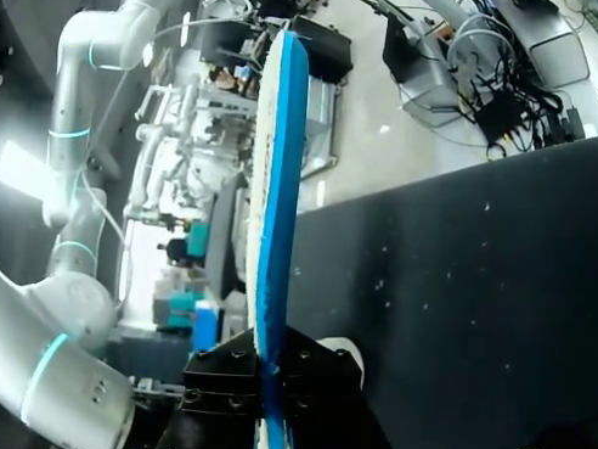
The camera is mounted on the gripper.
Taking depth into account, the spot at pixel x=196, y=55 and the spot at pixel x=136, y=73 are 1.63 m apart.
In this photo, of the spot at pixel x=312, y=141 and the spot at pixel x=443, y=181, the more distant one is the spot at pixel x=312, y=141.
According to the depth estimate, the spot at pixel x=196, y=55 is 4.58 m from the camera.
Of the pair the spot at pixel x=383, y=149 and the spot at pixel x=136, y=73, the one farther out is the spot at pixel x=136, y=73.
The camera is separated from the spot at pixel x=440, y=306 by 0.19 m.
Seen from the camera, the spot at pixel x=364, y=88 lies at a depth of 1.66 m.
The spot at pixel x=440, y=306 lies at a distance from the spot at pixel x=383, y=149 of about 1.37 m.
